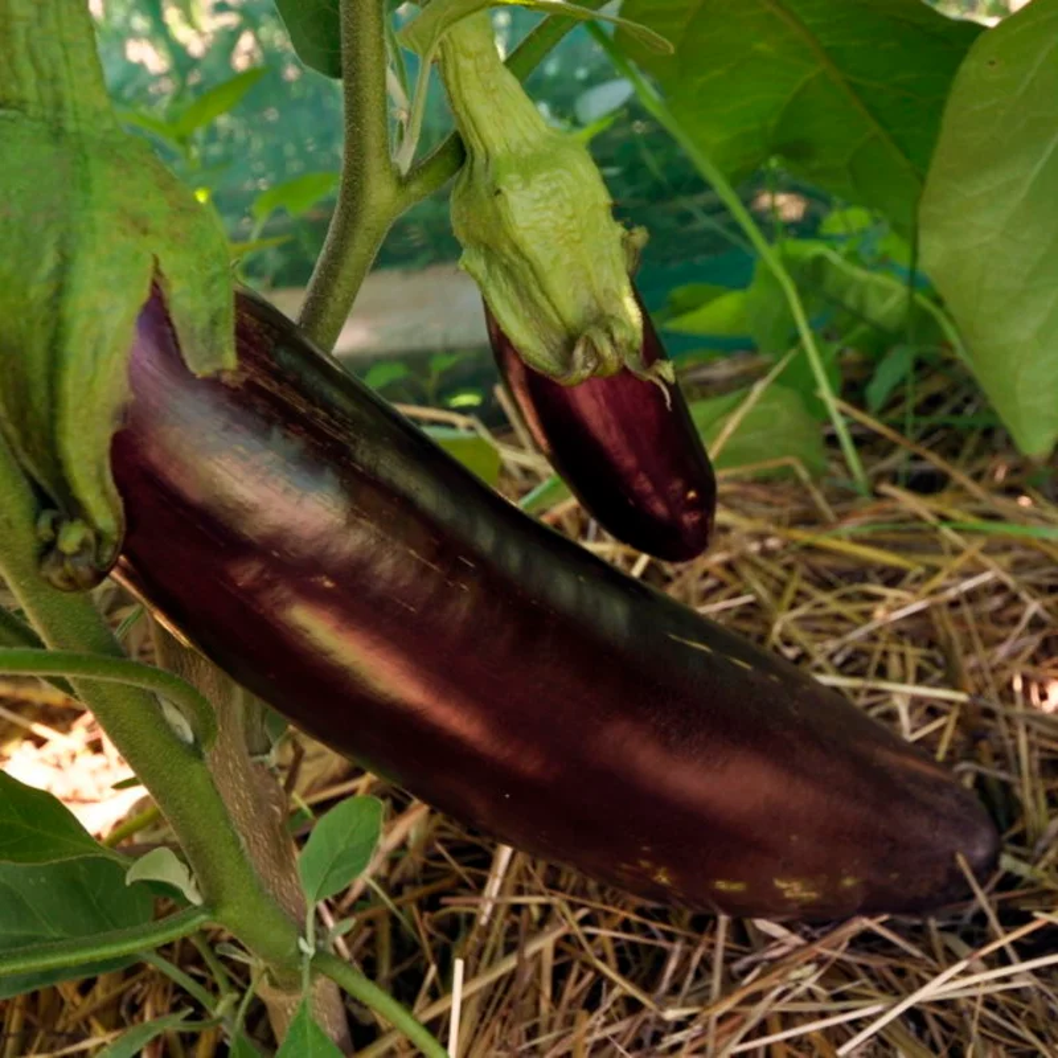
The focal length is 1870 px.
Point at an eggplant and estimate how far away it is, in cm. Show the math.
Position in the image: (508, 650)
Endpoints: (118, 431), (951, 901)
Size in the image = sqrt((951 - 118)^2 + (901 - 431)^2) = 956 px
Actual size ≈ 20.8 cm
Distance from the camera = focal length * actual size / size in the image = 1870 * 20.8 / 956 = 40.7 cm
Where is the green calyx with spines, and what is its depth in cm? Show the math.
Position in the image: (538, 225)
Endpoints: (454, 27), (605, 376)
Size in the image = sqrt((605 - 454)^2 + (376 - 27)^2) = 380 px
Actual size ≈ 8.0 cm
Distance from the camera = focal length * actual size / size in the image = 1870 * 8.0 / 380 = 39.4 cm
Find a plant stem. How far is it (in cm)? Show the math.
Position in the image: (751, 236)
Endpoints: (593, 25), (866, 489)
Size in the image = sqrt((866 - 593)^2 + (489 - 25)^2) = 538 px
Actual size ≈ 17.6 cm
Distance from the camera = focal length * actual size / size in the image = 1870 * 17.6 / 538 = 61.2 cm
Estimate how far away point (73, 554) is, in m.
0.354
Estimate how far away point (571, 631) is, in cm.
41.5
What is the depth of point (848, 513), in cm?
62.3
